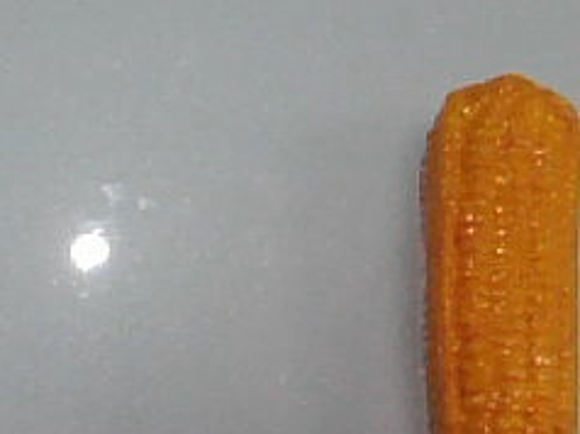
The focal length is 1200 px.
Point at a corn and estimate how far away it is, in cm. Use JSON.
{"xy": [503, 162], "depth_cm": 33.5}
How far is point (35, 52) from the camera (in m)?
0.428
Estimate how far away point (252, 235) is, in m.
0.382
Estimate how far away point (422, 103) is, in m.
0.398
